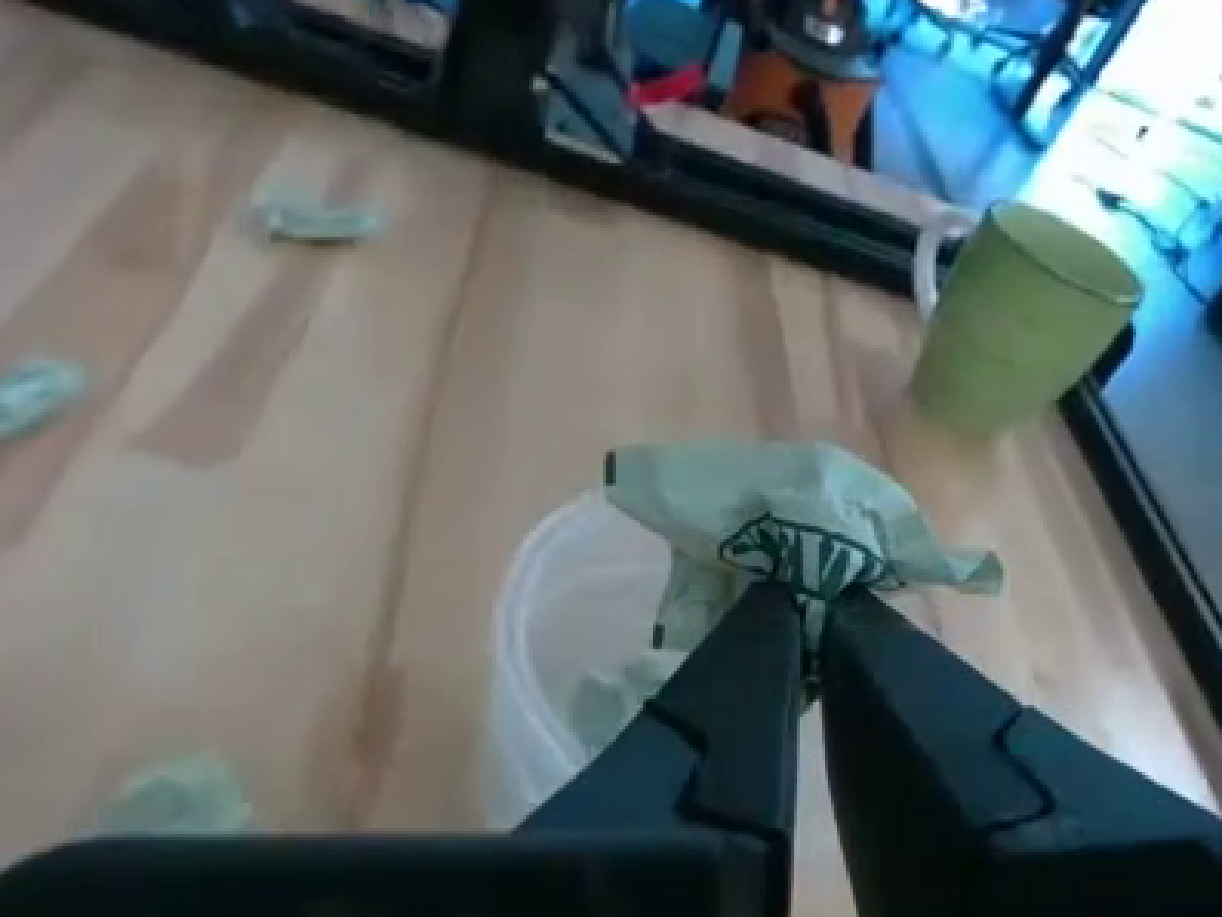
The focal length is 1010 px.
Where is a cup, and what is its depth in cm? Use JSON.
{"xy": [1029, 306], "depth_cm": 47.0}
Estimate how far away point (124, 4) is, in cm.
48.9
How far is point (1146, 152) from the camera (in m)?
4.510
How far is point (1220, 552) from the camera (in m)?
2.320
